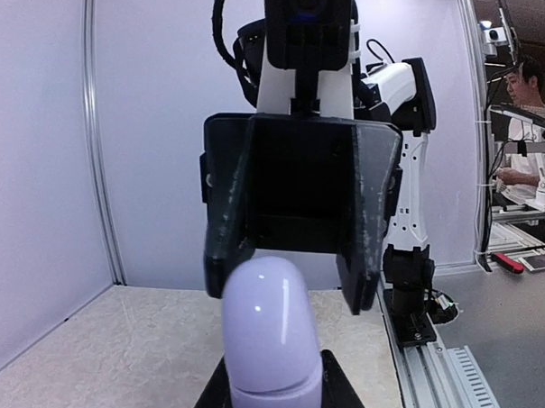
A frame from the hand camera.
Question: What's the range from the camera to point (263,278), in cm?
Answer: It's about 7.4 cm away.

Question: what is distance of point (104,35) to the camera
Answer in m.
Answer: Around 0.750 m.

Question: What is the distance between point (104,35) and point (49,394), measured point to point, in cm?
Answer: approx 90.1 cm

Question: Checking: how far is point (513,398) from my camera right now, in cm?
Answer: About 28.2 cm from the camera.

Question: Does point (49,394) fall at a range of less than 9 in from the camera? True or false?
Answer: False.

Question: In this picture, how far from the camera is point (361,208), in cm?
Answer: Its depth is about 10.4 cm.

